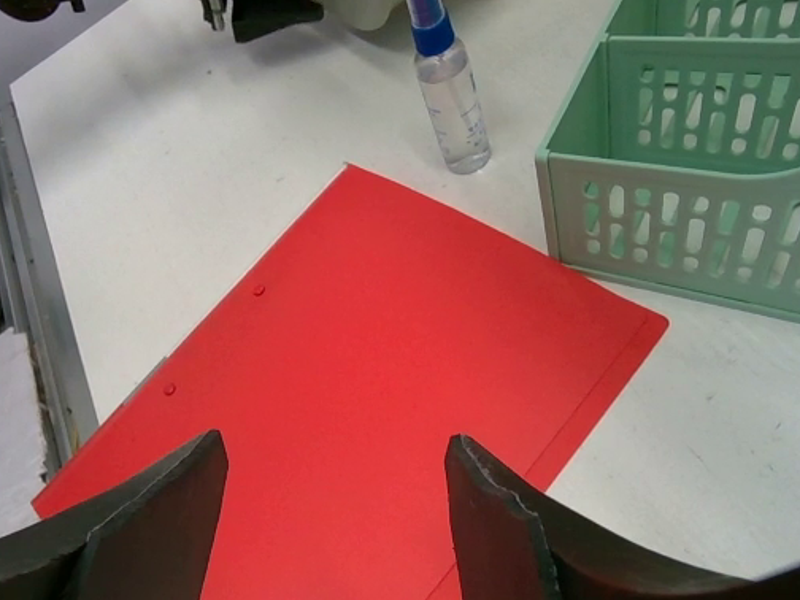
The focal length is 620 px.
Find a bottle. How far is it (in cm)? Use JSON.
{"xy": [443, 61], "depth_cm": 35.3}
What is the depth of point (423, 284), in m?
0.378
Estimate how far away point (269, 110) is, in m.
0.538
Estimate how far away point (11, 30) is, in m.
0.741
